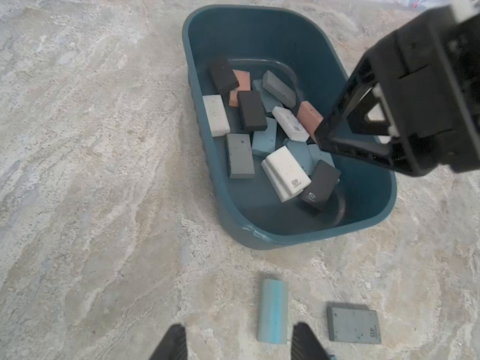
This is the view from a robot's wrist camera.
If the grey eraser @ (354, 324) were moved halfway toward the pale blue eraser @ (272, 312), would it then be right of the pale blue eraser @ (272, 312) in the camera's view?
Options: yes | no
yes
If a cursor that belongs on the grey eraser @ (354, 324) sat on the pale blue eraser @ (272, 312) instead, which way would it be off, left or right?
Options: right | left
left
